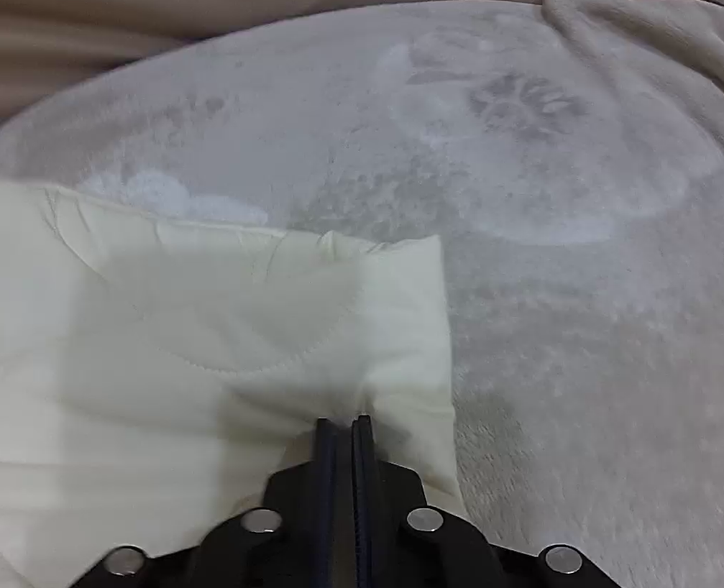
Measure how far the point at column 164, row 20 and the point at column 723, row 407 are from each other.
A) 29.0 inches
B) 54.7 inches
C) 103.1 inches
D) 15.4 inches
D) 15.4 inches
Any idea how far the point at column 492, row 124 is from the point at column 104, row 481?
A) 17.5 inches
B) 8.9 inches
B) 8.9 inches
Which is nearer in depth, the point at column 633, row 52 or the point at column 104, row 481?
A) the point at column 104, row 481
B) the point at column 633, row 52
A) the point at column 104, row 481
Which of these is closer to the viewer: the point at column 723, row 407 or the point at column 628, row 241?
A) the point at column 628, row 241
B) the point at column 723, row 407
B) the point at column 723, row 407
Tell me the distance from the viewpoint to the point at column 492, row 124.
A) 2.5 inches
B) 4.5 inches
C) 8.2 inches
C) 8.2 inches
